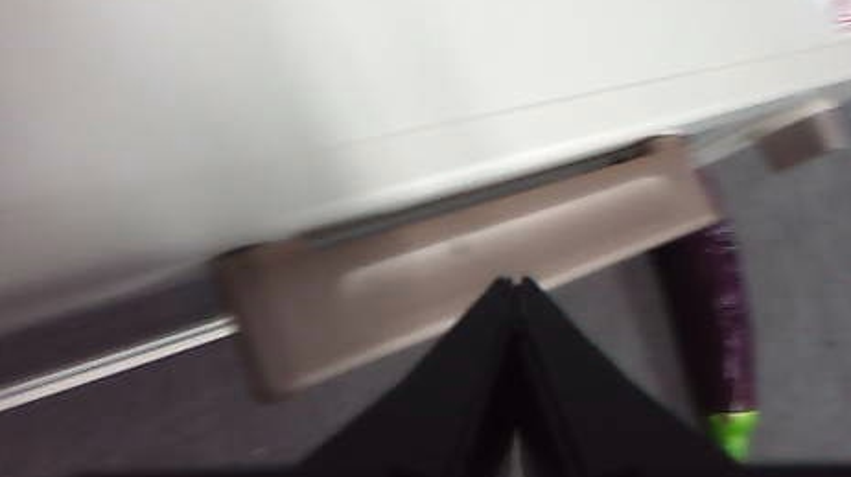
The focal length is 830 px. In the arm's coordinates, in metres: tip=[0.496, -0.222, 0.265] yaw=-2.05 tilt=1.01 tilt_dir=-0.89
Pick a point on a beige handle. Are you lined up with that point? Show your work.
Beige handle: at (461, 267)
Where the gripper would land, going straight down: (418, 387)
Gap right in the picture ≈ 0.014 m
Gap up in the picture ≈ 0.030 m
Picture right, in the arm's axes = (cos(yaw), sin(yaw)) = (cos(-2.05), sin(-2.05)) = (-0.461, -0.887)
Picture up, in the arm's axes = (-sin(yaw), cos(yaw)) = (0.887, -0.461)
Move = gap right × picture right + gap up × picture up = 0.014 × (-0.461, -0.887) + 0.030 × (0.887, -0.461) = (0.020, -0.026) m
New position = tip + move = (0.496, -0.222) + (0.020, -0.026) = (0.516, -0.248) m
Length of the move = √(0.020² + (-0.026)²) = 0.033 m
Lined up (within 0.02 m)? 0.033 ≥ 0.02, so no
